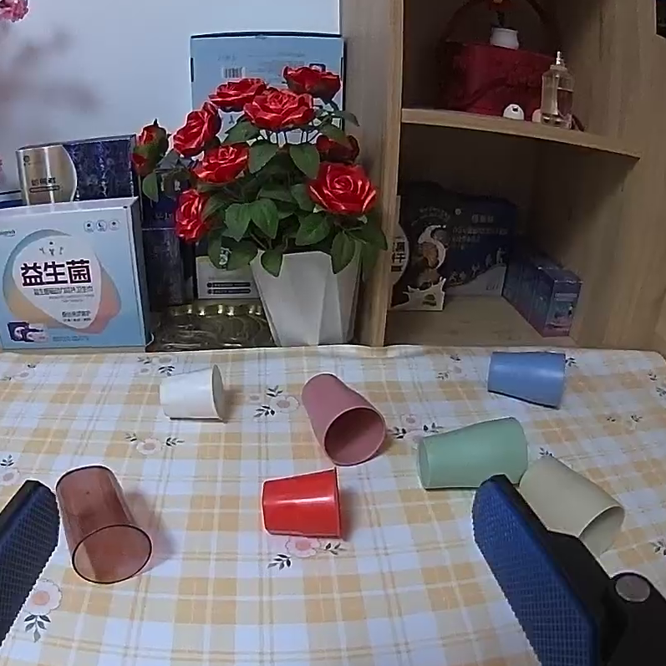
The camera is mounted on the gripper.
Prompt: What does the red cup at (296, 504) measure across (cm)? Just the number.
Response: 6.7

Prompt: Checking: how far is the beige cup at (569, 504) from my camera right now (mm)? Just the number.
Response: 390

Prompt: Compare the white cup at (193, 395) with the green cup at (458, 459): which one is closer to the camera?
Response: green cup

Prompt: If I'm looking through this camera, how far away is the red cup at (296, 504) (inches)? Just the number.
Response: 16.7

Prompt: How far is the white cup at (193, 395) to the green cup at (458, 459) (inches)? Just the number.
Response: 11.8

